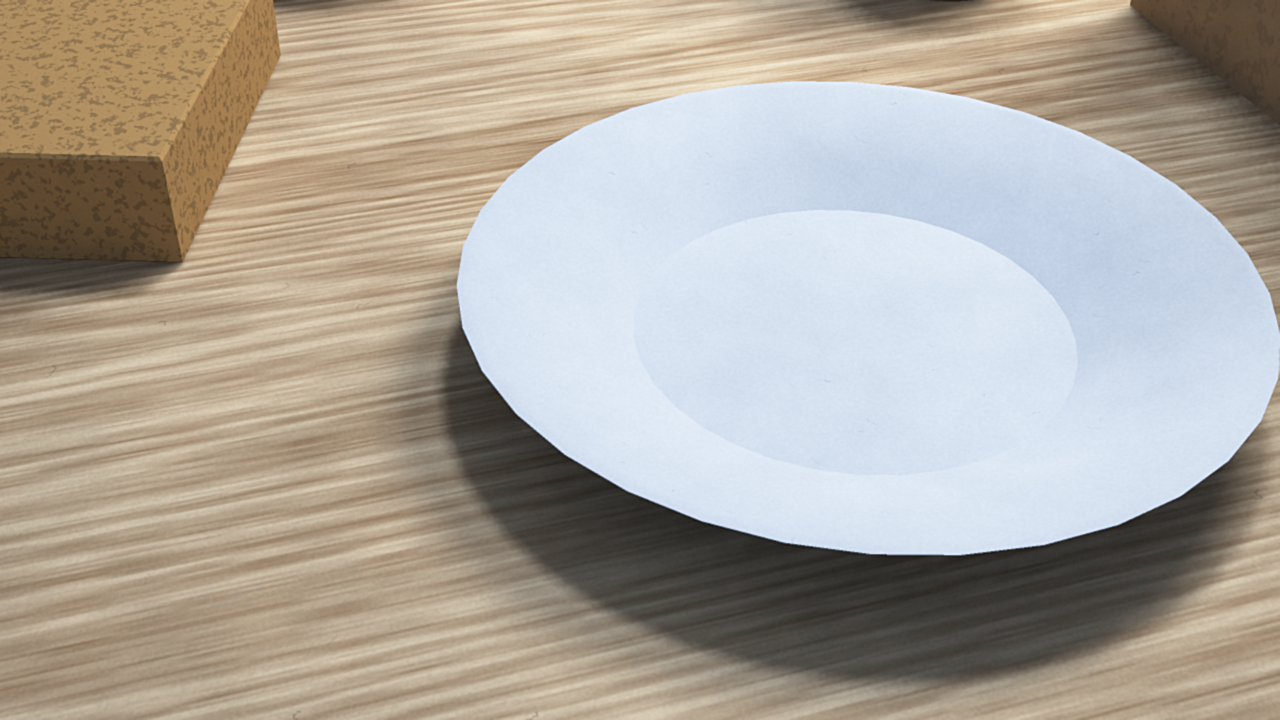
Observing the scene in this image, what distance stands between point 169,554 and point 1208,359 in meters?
0.204

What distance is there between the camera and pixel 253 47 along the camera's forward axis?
0.408 meters

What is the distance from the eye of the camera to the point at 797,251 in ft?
1.163

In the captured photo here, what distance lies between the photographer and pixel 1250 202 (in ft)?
1.251

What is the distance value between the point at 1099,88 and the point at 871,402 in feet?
0.543

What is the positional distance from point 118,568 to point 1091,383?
0.193 meters

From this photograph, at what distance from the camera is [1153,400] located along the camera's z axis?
30.0 centimetres

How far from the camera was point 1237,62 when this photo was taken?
1.396ft

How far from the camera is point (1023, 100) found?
0.422 m

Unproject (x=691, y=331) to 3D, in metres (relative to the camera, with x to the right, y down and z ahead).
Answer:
(0.011, -0.006, 0.330)

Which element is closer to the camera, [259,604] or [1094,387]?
[259,604]

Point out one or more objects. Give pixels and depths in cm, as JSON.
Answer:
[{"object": "plate", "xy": [868, 318], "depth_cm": 33.4}]

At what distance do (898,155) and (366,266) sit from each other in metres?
0.131

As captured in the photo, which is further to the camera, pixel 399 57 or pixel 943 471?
pixel 399 57

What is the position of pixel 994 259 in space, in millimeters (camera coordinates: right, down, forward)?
(82, -23, 353)

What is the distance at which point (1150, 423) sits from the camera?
293mm

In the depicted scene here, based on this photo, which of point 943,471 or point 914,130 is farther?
point 914,130

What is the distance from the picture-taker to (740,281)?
34.5 cm
